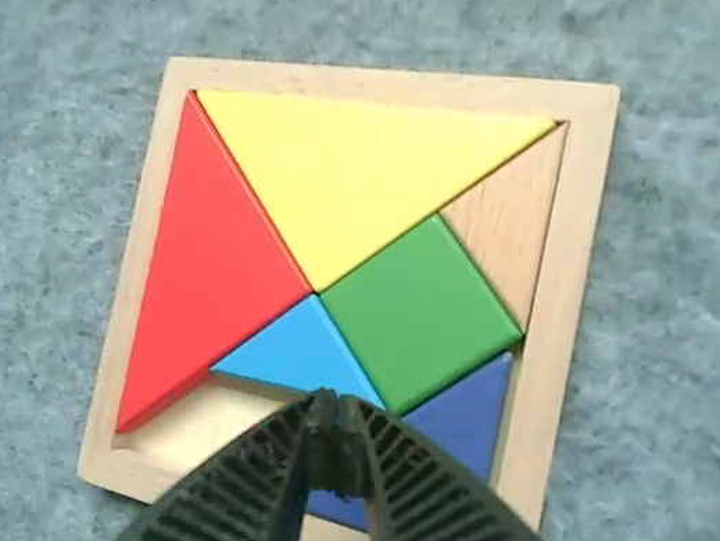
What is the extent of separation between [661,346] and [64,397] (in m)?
0.163

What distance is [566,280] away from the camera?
13.5 cm

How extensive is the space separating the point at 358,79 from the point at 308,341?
0.067m

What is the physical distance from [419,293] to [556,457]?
0.048m

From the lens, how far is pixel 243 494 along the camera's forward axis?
0.095 m

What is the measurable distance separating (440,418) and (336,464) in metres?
0.034

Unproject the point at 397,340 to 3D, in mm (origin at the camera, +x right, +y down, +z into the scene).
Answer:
(9, 16, 145)

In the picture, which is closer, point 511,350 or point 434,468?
point 434,468

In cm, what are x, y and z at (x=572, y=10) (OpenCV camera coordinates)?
(5.1, -6.3, 15.2)

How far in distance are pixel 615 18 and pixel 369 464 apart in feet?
0.385

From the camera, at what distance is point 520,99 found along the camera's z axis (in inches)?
5.67

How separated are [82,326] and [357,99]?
4.14 inches

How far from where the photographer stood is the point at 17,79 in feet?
0.691

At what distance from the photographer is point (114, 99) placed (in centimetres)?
19.6

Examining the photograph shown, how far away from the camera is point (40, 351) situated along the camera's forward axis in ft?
0.630

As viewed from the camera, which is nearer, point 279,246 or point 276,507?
point 276,507

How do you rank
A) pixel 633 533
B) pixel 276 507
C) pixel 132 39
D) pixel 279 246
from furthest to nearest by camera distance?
pixel 132 39 > pixel 279 246 > pixel 633 533 > pixel 276 507

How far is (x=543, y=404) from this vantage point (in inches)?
5.26

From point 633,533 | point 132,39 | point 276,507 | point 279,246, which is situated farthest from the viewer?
point 132,39

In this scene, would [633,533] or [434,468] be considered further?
[633,533]

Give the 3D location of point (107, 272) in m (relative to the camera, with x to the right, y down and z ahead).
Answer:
(-0.074, 0.001, 0.188)

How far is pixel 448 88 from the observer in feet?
0.493

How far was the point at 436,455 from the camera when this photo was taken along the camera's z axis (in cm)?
10.4
